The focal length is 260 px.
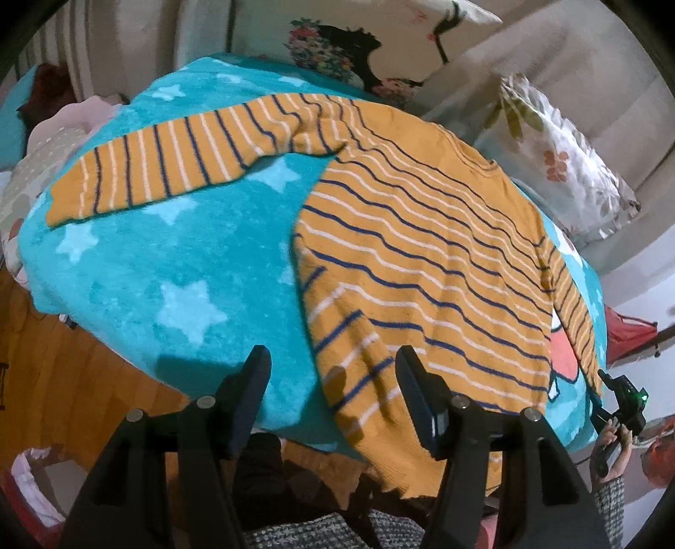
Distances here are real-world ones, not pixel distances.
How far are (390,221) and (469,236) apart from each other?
0.112 meters

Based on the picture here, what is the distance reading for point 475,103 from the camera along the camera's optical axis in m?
0.355

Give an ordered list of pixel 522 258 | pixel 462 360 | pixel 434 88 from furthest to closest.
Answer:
pixel 434 88
pixel 522 258
pixel 462 360

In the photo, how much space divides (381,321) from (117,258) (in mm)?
234

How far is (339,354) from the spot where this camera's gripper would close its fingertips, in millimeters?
55

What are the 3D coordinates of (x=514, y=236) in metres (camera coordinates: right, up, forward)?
(0.280, 0.071, 0.327)

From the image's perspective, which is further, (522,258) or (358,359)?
(522,258)

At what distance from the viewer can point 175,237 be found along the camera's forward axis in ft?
0.628

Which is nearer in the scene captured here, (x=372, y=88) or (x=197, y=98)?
(x=197, y=98)

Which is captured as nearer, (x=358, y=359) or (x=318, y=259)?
(x=358, y=359)

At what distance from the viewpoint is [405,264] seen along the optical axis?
23.6 cm

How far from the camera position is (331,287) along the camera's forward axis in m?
0.199

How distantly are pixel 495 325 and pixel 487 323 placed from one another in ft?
0.052

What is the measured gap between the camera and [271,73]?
32.4 cm

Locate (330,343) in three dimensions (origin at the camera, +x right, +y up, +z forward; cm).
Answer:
(-0.2, -4.4, 18.7)

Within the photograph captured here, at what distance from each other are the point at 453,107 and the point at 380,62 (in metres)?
0.192

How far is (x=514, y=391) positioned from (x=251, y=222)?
1.088 feet

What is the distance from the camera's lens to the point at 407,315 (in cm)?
20.6

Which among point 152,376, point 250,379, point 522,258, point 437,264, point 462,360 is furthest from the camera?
point 522,258

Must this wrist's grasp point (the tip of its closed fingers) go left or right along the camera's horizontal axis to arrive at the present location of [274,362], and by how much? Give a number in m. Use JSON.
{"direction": "left", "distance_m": 0.043}

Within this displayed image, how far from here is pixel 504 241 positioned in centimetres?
30.3

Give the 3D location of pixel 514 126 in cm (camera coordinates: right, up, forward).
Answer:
(32.7, 28.3, 32.2)

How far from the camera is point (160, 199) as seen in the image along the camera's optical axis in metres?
0.198

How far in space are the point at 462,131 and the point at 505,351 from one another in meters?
0.440

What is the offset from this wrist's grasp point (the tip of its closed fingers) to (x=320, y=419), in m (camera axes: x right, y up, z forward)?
(-0.010, -0.066, 0.043)

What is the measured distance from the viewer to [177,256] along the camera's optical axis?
7.34 inches

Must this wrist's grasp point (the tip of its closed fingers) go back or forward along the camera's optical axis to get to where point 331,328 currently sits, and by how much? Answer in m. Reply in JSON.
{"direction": "forward", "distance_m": 0.059}
